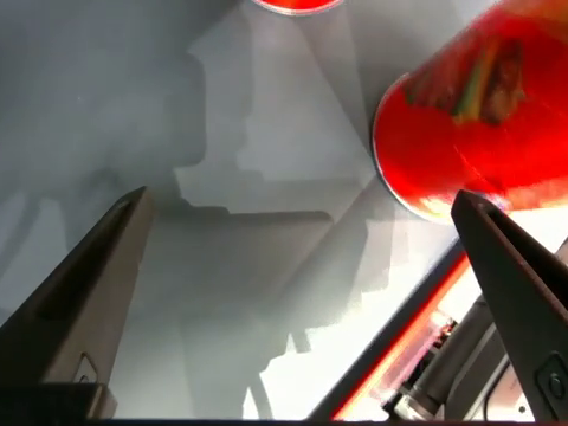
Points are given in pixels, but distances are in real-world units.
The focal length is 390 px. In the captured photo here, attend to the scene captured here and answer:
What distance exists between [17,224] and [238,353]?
0.315 feet

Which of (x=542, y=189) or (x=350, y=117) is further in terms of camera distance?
(x=350, y=117)

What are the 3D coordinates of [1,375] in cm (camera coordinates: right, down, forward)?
(-4.9, 2.8, 6.5)

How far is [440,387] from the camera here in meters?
0.423

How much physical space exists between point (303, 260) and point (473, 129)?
0.079m

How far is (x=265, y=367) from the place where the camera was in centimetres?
15.3

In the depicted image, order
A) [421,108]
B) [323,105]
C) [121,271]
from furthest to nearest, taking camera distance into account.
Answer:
[323,105]
[421,108]
[121,271]

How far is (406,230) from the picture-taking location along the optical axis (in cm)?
16.9

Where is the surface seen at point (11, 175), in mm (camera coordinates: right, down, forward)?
(-101, -14, 142)

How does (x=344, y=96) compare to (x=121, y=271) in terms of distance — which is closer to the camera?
(x=121, y=271)

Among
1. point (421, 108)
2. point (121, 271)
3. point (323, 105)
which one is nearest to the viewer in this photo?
point (121, 271)

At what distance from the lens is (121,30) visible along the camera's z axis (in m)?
0.152

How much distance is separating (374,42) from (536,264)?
4.69 inches

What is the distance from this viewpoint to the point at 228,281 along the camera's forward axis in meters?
0.153

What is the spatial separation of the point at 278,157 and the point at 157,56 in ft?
0.206

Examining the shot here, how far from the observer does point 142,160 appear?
0.495ft

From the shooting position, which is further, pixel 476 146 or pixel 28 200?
pixel 28 200

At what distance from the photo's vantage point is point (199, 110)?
0.156m

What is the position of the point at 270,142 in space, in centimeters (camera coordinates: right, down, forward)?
(-0.6, -2.9, 16.0)

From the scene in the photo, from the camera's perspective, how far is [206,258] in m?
0.152

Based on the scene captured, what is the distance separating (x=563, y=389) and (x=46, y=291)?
110mm

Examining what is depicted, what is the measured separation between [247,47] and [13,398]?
0.143 metres

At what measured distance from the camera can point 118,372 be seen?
14.3 cm
